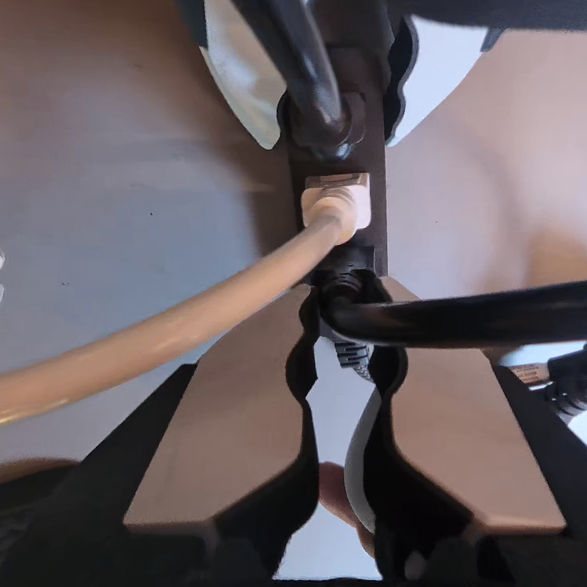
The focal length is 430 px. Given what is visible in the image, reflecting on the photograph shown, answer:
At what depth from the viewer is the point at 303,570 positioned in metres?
0.311

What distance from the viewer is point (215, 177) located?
20.3cm

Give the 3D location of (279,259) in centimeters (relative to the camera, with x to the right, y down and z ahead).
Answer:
(-0.2, -0.7, 9.8)

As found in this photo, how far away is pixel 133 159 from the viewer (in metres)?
0.205

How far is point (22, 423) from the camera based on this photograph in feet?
0.910

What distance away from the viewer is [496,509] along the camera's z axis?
2.33 inches

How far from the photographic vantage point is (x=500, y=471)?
0.064 meters

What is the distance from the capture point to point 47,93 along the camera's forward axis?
198 millimetres

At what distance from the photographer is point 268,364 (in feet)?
0.301

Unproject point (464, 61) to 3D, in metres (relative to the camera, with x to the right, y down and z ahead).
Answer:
(0.056, -0.074, 0.134)

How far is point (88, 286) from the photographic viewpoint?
0.234 metres

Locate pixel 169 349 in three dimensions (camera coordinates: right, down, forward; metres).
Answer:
(-0.022, 0.010, 0.082)
